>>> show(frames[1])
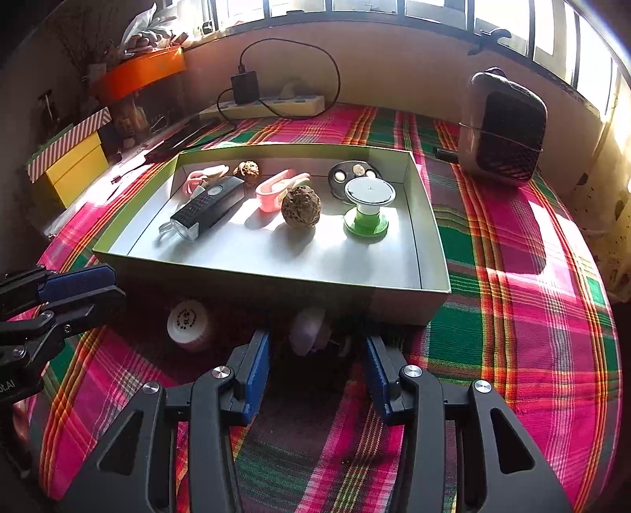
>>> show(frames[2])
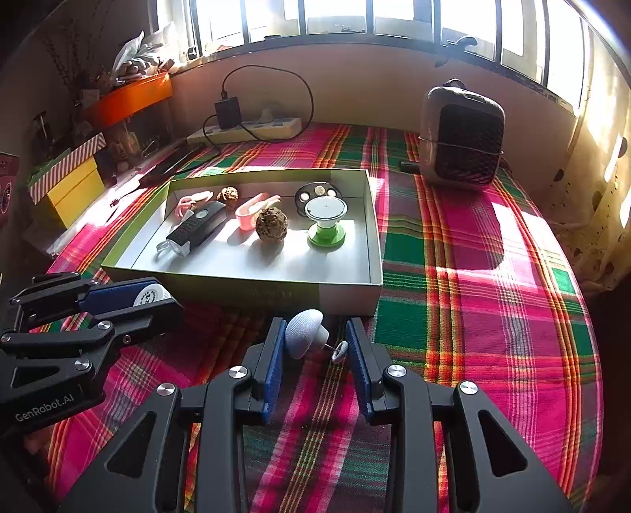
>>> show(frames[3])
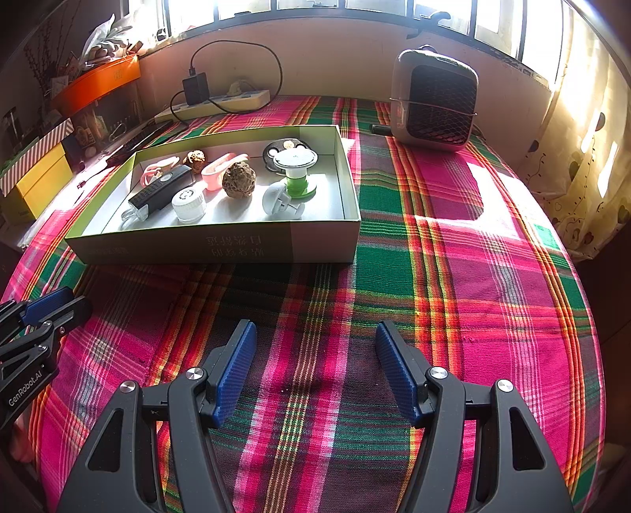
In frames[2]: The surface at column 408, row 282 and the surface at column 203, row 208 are 8 inches apart.
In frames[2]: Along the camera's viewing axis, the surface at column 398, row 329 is 6 inches out.
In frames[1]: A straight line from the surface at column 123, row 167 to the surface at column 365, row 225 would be 18 inches long.
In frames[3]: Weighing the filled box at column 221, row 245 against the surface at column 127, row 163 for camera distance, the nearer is the filled box at column 221, row 245.
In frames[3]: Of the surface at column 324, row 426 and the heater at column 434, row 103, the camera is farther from the heater at column 434, row 103.
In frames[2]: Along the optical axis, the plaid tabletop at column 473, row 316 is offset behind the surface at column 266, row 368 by 3 inches.
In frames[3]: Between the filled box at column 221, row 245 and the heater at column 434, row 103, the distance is 11 inches.
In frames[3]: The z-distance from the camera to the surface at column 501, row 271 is 6 inches.
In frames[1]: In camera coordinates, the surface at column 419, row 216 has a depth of 6 inches.
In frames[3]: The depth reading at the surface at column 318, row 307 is 5 inches.
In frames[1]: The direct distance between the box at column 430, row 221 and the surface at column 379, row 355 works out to 4 inches.
